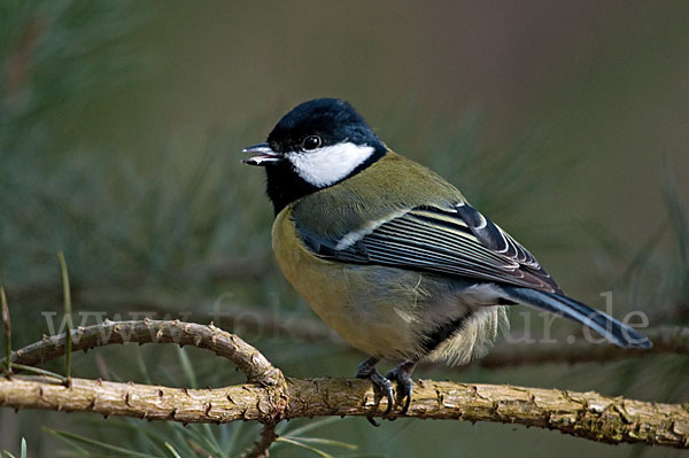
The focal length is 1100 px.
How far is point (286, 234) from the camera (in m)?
0.331
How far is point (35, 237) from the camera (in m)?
0.351
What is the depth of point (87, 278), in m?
0.347
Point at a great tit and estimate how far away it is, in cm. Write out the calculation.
Position in the image: (395, 250)
Edges: (247, 147), (647, 347)
Apparent size = √((647 - 247)² + (347 - 147)²) = 447 px
Real size ≈ 13.0 cm
Depth = focal length × real size / apparent size = 1100 × 13.0 / 447 = 32.0 cm
